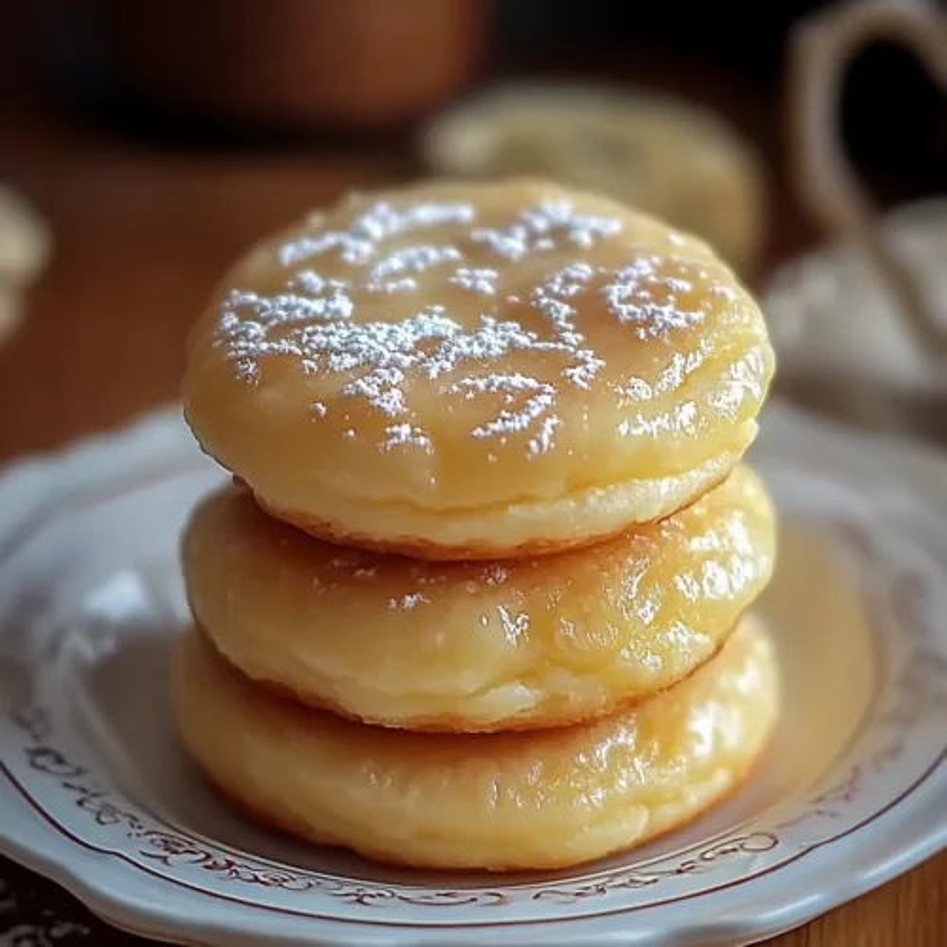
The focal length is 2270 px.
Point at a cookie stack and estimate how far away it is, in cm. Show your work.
Pixel: (476, 529)
Edge pixels: (464, 864), (493, 188)
Apparent size = sqrt((493 - 464)^2 + (864 - 188)^2) = 677 px
True size ≈ 8.6 cm
Depth = focal length * true size / apparent size = 2270 * 8.6 / 677 = 28.8 cm
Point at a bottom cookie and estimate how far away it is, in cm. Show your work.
Pixel: (482, 773)
Edge pixels: (203, 768), (754, 762)
Apparent size = sqrt((754 - 203)^2 + (768 - 762)^2) = 551 px
True size ≈ 7.1 cm
Depth = focal length * true size / apparent size = 2270 * 7.1 / 551 = 29.3 cm
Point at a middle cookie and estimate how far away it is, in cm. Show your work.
Pixel: (480, 614)
Edge pixels: (201, 620), (764, 586)
Apparent size = sqrt((764 - 201)^2 + (620 - 586)^2) = 564 px
True size ≈ 7.1 cm
Depth = focal length * true size / apparent size = 2270 * 7.1 / 564 = 28.6 cm
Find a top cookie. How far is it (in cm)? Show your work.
Pixel: (480, 368)
Edge pixels: (184, 379), (769, 362)
Apparent size = sqrt((769 - 184)^2 + (379 - 362)^2) = 585 px
True size ≈ 7.4 cm
Depth = focal length * true size / apparent size = 2270 * 7.4 / 585 = 28.7 cm
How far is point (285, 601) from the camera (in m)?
0.29
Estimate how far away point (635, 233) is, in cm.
31.7
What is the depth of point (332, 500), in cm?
27.8
